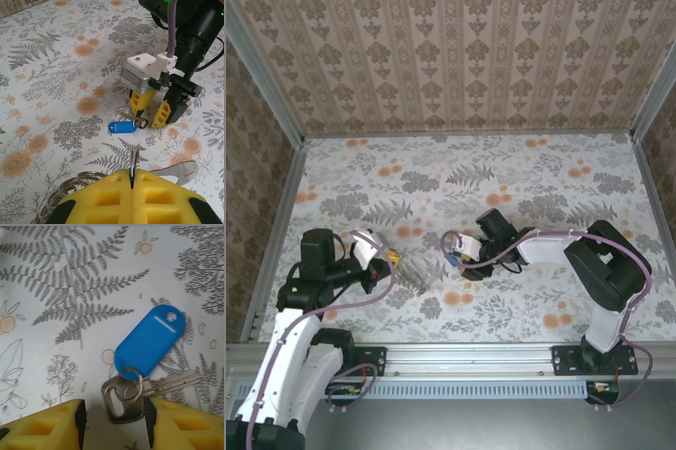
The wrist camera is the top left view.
Input: In the left-right direction, how far is the blue tag at (121, 126) from the fingers? (in m)
Output: left by 0.015 meters
Input: how far in front of the tool tip is the blue tag at (121, 126), along the approach
(in m)
Output: around 0.202 meters
